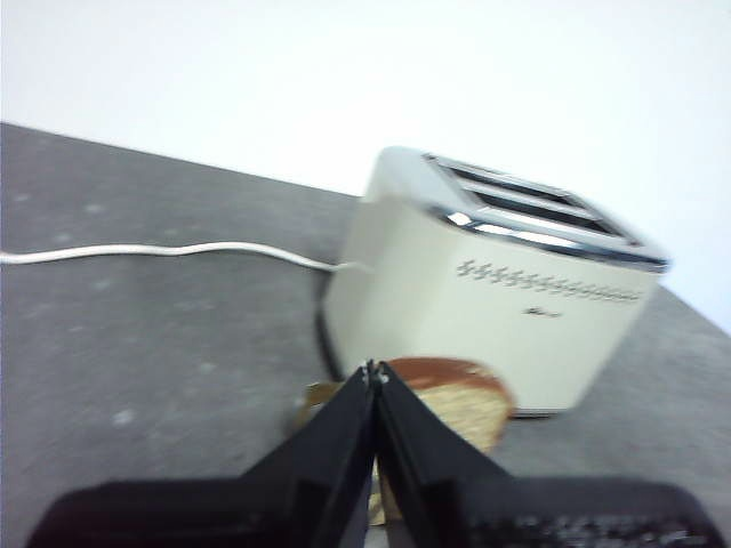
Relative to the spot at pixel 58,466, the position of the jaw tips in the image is higher.
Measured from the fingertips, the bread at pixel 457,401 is 0.12 m away.
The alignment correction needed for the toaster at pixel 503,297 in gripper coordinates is 0.09 m right and 0.07 m down.
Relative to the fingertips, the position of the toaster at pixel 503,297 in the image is higher.
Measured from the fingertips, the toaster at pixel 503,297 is 0.25 m away.
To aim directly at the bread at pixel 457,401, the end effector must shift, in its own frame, down.
